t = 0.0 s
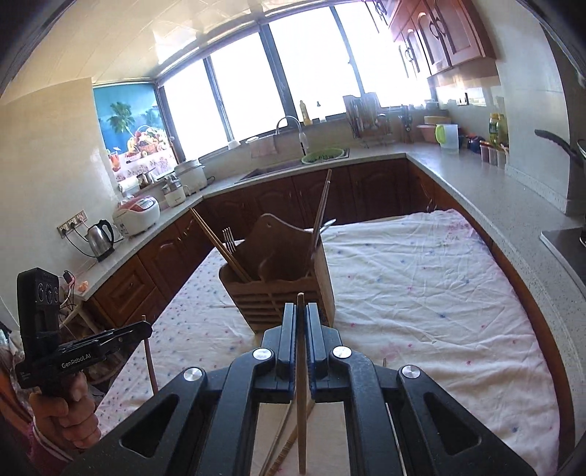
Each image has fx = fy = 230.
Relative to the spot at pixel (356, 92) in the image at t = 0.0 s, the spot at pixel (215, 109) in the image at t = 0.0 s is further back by 1.0 ft.
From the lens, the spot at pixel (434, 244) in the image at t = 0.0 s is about 1.5 ft away.
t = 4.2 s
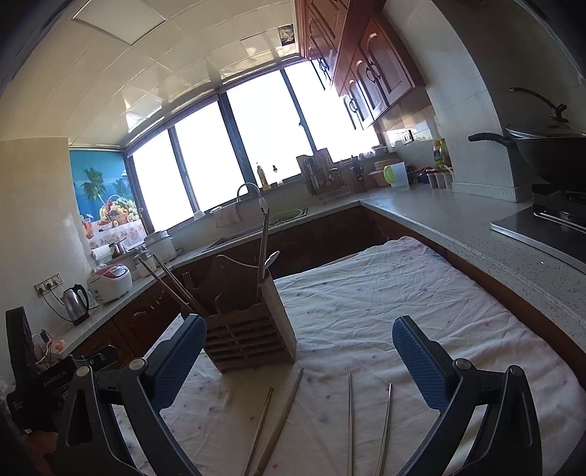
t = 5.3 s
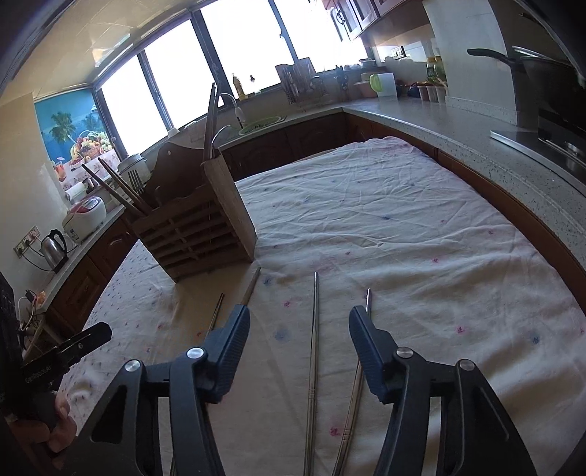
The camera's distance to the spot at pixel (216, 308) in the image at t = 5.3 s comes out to 0.8 ft.
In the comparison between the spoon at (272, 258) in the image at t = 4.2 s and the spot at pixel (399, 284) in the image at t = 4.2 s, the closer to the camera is the spoon at (272, 258) in the image at t = 4.2 s.
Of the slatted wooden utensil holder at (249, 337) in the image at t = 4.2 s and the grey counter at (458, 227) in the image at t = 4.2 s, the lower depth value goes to the slatted wooden utensil holder.
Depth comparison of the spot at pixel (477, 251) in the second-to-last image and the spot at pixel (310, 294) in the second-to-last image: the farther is the spot at pixel (310, 294) in the second-to-last image.
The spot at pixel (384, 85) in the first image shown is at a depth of 4.7 ft.
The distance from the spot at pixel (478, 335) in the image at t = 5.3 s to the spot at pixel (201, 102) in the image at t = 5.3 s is 7.5 ft.
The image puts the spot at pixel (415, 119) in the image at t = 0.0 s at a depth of 4.3 ft.
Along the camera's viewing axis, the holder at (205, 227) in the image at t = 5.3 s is 0.8 ft out.
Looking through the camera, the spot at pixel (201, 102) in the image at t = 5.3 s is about 5.2 ft away.
